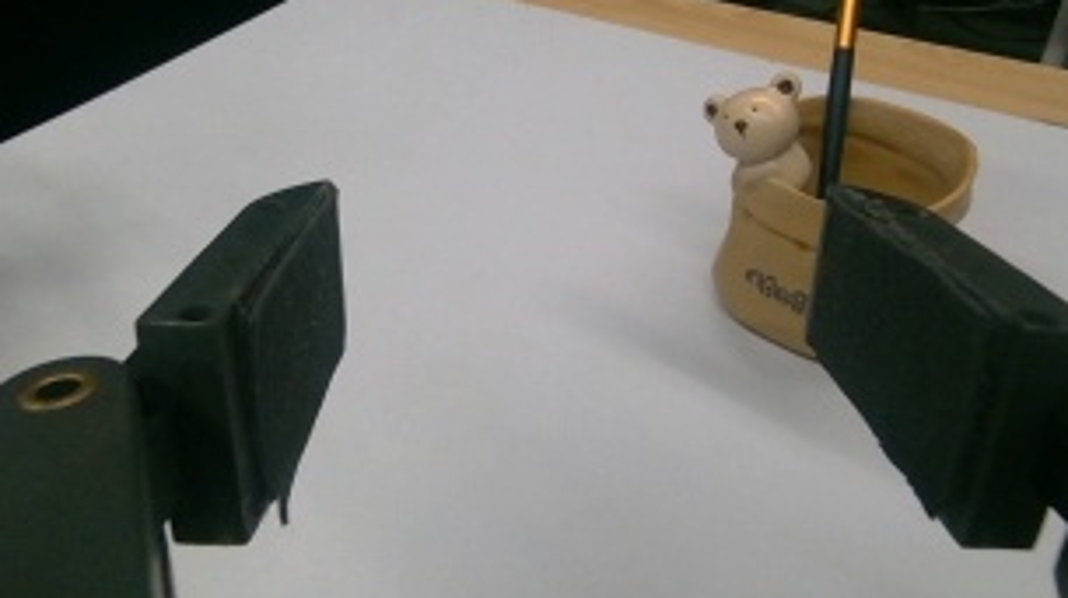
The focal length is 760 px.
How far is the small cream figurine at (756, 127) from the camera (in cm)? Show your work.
Actual size ≈ 3.1 cm
Edge pixels: (751, 89), (763, 179)
Size in the image = sqrt((763 - 751)^2 + (179 - 89)^2) = 91 px
Depth = focal length * actual size / size in the image = 760 * 3.1 / 91 = 25.9 cm
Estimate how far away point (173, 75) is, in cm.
57.0
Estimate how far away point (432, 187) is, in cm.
41.5
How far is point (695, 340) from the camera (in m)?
0.309
